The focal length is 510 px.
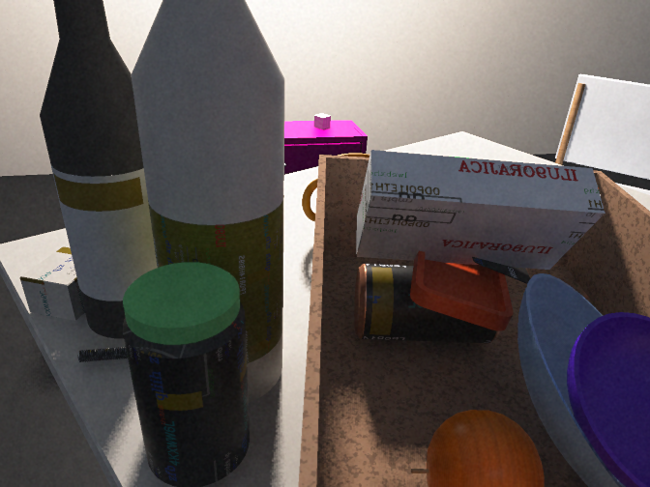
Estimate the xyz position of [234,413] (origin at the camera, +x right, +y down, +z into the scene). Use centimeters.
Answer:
(-5.4, 10.3, 31.0)

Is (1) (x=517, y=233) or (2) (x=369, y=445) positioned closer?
(2) (x=369, y=445)

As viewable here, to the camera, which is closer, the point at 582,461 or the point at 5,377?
the point at 582,461

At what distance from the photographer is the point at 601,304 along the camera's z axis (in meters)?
0.503

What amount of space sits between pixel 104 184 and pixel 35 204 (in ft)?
8.395

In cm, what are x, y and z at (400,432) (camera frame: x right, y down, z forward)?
(5.5, 13.7, 36.6)

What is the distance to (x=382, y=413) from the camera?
0.381 metres

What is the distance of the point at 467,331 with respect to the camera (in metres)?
0.423

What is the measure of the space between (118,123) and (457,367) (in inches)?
12.81

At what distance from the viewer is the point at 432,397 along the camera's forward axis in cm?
39.6

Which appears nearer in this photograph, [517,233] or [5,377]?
[517,233]

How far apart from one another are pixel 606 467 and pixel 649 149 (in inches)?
79.70

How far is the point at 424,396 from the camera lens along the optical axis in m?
0.397

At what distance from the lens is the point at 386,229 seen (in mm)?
382

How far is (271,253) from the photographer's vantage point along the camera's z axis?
1.120 ft

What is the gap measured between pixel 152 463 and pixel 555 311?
0.304m

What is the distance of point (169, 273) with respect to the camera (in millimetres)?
300

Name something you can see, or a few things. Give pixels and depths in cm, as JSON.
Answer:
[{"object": "box", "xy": [473, 210], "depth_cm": 35.5}, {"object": "bolt", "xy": [102, 354], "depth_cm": 41.5}, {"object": "tray", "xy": [464, 287], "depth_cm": 39.4}]
